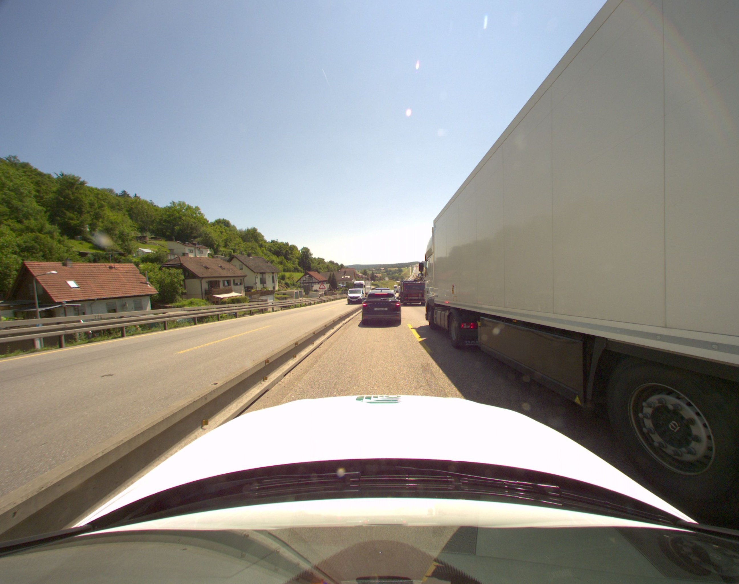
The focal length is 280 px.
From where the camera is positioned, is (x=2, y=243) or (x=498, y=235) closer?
(x=498, y=235)

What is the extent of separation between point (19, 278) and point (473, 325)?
160ft

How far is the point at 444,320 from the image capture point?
8639mm

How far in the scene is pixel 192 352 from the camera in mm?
7294

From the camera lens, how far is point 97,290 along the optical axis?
3364 centimetres

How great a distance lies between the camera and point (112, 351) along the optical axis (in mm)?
7534

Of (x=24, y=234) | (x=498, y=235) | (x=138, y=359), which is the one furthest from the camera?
(x=24, y=234)

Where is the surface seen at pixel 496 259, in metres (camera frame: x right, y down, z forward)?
(2.02, -0.51, 4.59)

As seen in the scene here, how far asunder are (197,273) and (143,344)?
44383 mm

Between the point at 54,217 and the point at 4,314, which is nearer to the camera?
the point at 4,314

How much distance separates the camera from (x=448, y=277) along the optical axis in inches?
301

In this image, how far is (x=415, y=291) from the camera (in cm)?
2803

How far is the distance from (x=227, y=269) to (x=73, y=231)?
151 ft

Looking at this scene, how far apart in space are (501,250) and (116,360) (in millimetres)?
8596

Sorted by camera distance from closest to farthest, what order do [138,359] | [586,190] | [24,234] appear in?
1. [586,190]
2. [138,359]
3. [24,234]

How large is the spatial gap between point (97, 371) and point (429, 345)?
7389 millimetres

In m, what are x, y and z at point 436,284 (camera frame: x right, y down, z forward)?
(2.10, -0.19, 9.37)

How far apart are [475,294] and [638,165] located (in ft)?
11.8

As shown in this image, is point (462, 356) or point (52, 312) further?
point (52, 312)

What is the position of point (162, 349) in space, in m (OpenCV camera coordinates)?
(-6.04, 1.65, 7.85)

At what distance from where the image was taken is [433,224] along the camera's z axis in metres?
9.96

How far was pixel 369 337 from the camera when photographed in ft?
30.0

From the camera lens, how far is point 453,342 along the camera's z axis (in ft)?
23.7
